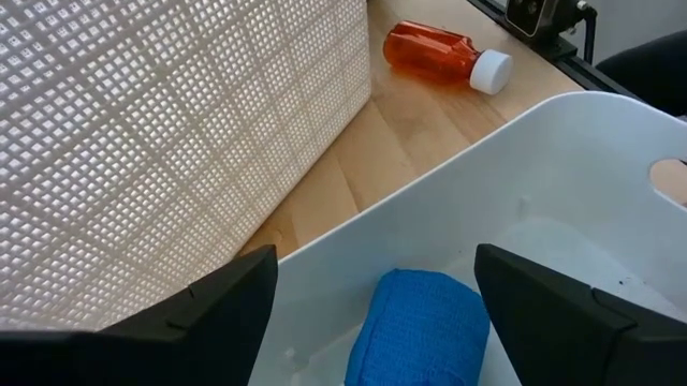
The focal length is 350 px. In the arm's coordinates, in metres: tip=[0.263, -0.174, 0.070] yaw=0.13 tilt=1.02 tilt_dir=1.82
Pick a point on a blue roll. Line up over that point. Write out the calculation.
Blue roll: at (418, 328)
Spot straight below the gripper: (390, 305)
Error right in the image: about 0.010 m
Error up in the image: about -0.010 m
Image right, in the arm's axes = (cos(yaw), sin(yaw)) = (cos(0.13), sin(0.13)) = (0.992, 0.130)
Image up, in the arm's axes = (-sin(yaw), cos(yaw)) = (-0.130, 0.992)
Move = error right * image right + error up * image up = 0.010 * (0.992, 0.130) + (-0.010) * (-0.130, 0.992) = (0.011, -0.009) m
Target = tip + move = (0.263, -0.174) + (0.011, -0.009) = (0.274, -0.183) m
Distance to move = sqrt(0.011^2 + (-0.009)^2) = 0.014 m
Lined up before the move (within 0.02 m)? 0.014 < 0.02, so yes
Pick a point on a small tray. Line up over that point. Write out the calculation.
Small tray: at (558, 204)
Spot straight below the gripper: (390, 305)
Error right in the image: about 0.092 m
Error up in the image: about 0.060 m
Image right, in the arm's axes = (cos(yaw), sin(yaw)) = (cos(0.13), sin(0.13)) = (0.992, 0.130)
Image up, in the arm's axes = (-sin(yaw), cos(yaw)) = (-0.130, 0.992)
Move = error right * image right + error up * image up = 0.092 * (0.992, 0.130) + 0.060 * (-0.130, 0.992) = (0.083, 0.071) m
Target = tip + move = (0.263, -0.174) + (0.083, 0.071) = (0.346, -0.103) m
Distance to move = sqrt(0.083^2 + 0.071^2) = 0.109 m
Lined up before the move (within 0.02 m)? 0.109 >= 0.02, so no
